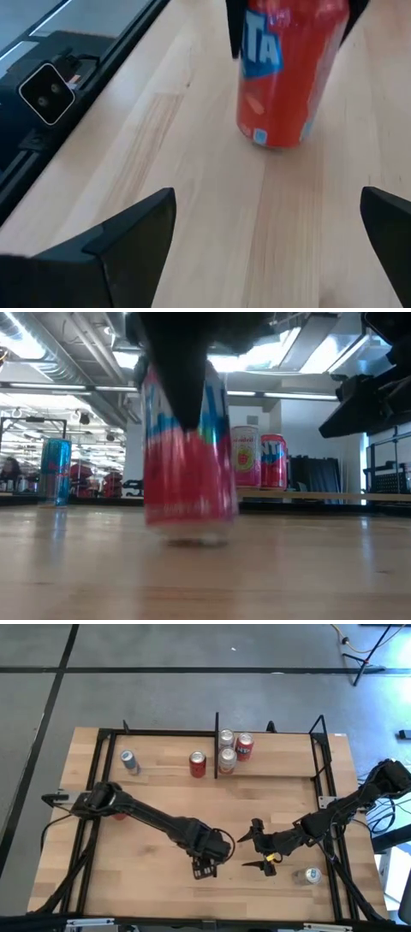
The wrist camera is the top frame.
1. In gripper coordinates, how is the gripped can at [288, 73] offset from the fingertips?
0.7 in to the right, 1.7 in up, 3.4 in forward
